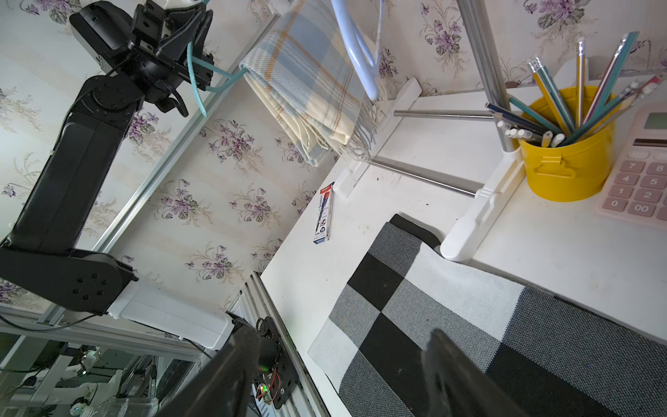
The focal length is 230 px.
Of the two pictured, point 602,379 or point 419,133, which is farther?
point 419,133

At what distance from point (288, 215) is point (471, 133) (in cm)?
59.4

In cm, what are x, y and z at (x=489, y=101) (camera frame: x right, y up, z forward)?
(21.0, 13.5, 31.9)

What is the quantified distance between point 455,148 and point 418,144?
0.101 meters

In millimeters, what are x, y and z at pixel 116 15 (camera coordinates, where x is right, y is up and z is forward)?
(-319, 259, 339)

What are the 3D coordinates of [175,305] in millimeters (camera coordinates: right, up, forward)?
(-267, -153, 387)

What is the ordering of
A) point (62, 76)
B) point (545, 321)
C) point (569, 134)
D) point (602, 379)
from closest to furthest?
point (602, 379), point (545, 321), point (569, 134), point (62, 76)

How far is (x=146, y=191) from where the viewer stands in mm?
577

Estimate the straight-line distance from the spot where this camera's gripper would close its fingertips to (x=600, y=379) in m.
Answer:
0.328

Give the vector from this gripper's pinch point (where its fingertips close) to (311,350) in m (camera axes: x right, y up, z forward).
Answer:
(-0.051, -0.226, 0.389)

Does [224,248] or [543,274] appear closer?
[543,274]

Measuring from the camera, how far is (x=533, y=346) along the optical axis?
283mm

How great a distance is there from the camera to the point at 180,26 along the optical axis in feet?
1.060

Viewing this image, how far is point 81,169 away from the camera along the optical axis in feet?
0.998

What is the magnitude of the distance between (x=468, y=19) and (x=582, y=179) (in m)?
0.241

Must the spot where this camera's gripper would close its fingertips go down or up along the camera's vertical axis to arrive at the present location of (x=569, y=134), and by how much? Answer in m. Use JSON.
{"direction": "up", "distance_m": 0.141}

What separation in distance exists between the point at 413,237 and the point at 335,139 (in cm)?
24.2

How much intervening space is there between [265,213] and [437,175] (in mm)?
544

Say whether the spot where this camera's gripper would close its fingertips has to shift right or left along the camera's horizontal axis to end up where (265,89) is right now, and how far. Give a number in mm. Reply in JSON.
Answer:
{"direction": "left", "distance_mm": 123}

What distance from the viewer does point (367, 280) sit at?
18.82 inches

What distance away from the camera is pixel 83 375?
0.982 m

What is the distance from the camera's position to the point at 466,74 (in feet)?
1.916

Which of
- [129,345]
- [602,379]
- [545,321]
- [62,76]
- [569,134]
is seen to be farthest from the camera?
[129,345]

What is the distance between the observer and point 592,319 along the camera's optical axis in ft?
0.861

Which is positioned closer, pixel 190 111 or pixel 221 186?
pixel 190 111

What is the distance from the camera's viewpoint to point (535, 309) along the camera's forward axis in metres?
0.297

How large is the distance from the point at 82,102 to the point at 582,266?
2.205ft
